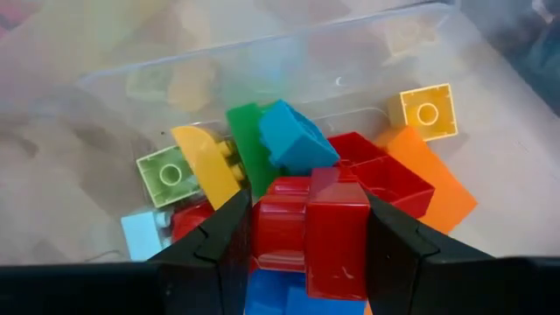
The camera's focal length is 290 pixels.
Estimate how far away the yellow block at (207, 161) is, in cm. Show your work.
Real size ≈ 2.5 cm
Edges: (192, 170), (232, 148)
Apparent size = √((232 − 192)² + (170 − 148)²) = 46 px
Distance = focal length × real size ÷ apparent size = 290 × 2.5 ÷ 46 = 15.8 cm
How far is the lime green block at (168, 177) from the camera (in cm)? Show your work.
Real size ≈ 3.2 cm
Edges: (157, 151), (178, 200)
Apparent size = √((178 − 157)² + (200 − 151)²) = 53 px
Distance = focal length × real size ÷ apparent size = 290 × 3.2 ÷ 53 = 17.5 cm
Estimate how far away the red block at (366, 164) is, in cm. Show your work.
Real size ≈ 6.2 cm
Edges: (329, 138), (427, 207)
Apparent size = √((427 − 329)² + (207 − 138)²) = 120 px
Distance = focal length × real size ÷ apparent size = 290 × 6.2 ÷ 120 = 15.0 cm
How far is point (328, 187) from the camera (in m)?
0.096
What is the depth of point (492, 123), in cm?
19.4
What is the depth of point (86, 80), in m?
0.192
